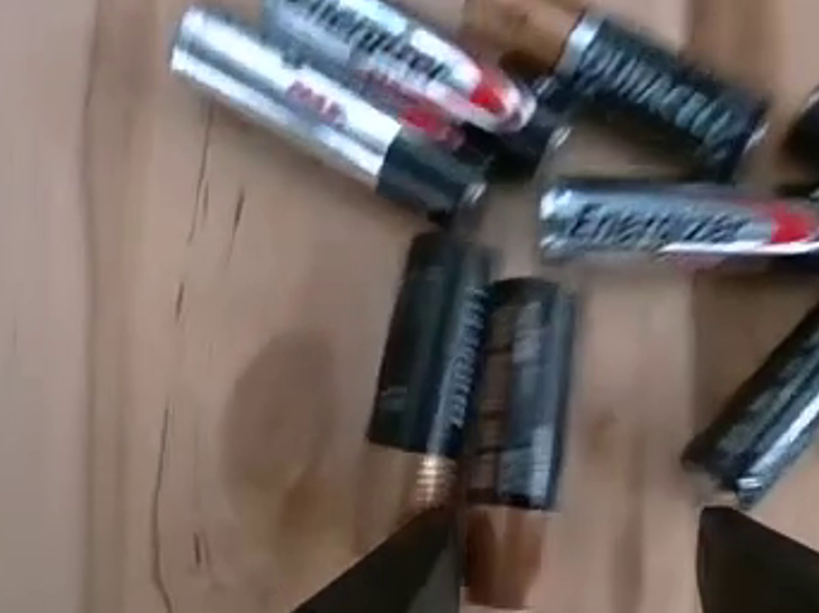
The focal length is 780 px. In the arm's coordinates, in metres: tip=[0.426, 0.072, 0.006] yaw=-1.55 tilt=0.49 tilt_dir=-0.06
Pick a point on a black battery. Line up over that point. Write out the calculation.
Black battery: pixel (508, 429)
Where the gripper would land: (581, 536)
Offset right in the image ≈ -0.012 m
Offset up in the image ≈ 0.016 m
Image right, in the arm's axes = (cos(yaw), sin(yaw)) = (cos(-1.55), sin(-1.55)) = (0.021, -1.000)
Image up, in the arm's axes = (-sin(yaw), cos(yaw)) = (1.000, 0.021)
Move = offset right · image right + offset up · image up = -0.012 · (0.021, -1.000) + 0.016 · (1.000, 0.021) = (0.016, 0.012) m
Target = tip + move = (0.426, 0.072) + (0.016, 0.012) = (0.442, 0.084) m
Distance to move = √(0.016² + 0.012²) = 0.02000 m
Lined up to begin with (within 0.02 m)? 0.02000 ≥ 0.02, so no
